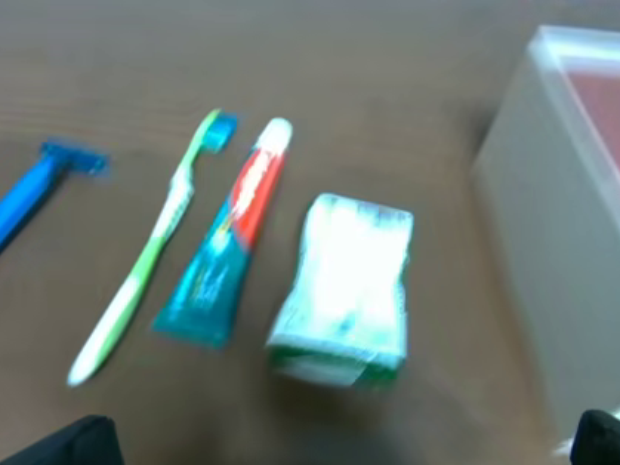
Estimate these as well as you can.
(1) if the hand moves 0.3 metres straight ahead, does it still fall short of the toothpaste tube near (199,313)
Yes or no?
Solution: No.
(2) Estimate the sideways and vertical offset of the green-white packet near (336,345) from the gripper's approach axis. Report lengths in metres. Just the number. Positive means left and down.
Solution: [-0.002, 0.044]
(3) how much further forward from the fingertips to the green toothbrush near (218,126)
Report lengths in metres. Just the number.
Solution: 0.242
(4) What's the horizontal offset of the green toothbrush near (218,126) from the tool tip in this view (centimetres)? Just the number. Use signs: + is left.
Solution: 7.4
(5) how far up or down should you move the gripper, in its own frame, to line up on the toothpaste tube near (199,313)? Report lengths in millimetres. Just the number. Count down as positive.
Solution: 45
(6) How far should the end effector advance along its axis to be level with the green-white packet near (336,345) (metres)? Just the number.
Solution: 0.093
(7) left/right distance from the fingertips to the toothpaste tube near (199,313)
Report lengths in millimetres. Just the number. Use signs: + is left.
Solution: 62
